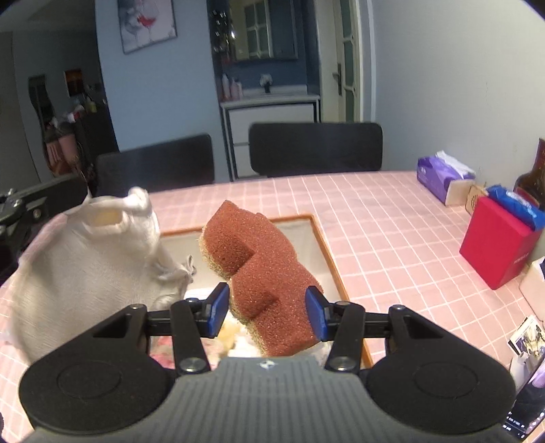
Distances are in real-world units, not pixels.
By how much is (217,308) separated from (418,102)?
34.17 inches

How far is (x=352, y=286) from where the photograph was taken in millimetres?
355

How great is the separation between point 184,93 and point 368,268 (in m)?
1.770

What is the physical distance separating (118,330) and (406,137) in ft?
3.171

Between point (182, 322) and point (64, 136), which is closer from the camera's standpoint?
point (182, 322)

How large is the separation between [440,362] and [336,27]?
6.416 feet

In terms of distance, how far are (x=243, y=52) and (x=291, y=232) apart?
224.0cm

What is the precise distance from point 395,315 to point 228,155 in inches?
77.68

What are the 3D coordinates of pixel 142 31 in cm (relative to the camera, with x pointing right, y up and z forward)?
(-90.6, 141.6, 123.5)

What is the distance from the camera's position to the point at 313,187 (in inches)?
23.92

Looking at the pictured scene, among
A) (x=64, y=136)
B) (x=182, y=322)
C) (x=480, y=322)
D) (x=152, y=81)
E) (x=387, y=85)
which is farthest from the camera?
(x=64, y=136)

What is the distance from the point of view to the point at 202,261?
1.113ft

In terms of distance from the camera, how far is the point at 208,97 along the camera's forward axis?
1.625m

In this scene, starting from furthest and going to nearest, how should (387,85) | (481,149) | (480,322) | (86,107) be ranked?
(86,107)
(387,85)
(481,149)
(480,322)

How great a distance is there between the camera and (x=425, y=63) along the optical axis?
0.543 metres

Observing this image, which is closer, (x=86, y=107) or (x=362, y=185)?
(x=362, y=185)

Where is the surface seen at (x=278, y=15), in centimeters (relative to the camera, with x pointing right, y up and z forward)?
(8.2, 190.2, 167.7)

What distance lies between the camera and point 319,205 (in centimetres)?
54.2

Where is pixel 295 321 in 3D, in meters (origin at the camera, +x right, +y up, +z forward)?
(0.014, -0.051, 0.138)

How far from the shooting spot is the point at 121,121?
1649mm

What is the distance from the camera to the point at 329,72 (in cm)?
154.2

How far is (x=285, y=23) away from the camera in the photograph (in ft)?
5.655

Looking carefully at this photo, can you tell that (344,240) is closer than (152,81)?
Yes
